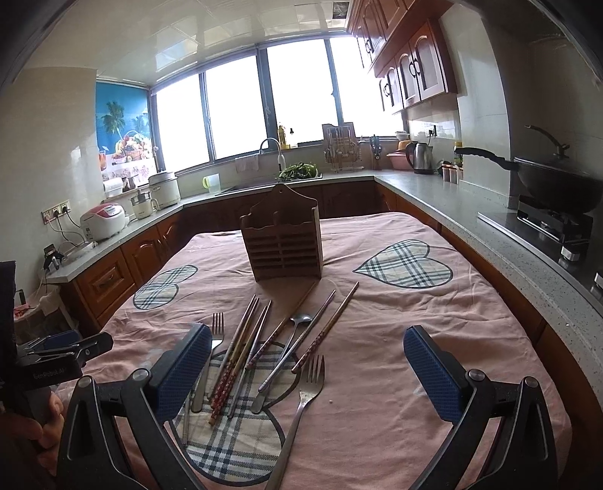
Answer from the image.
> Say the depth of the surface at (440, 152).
129.1 centimeters.
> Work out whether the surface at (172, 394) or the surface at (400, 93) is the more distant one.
The surface at (400, 93).
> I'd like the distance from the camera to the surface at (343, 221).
74.1 centimeters.
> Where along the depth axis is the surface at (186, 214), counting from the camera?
159.9 centimeters.
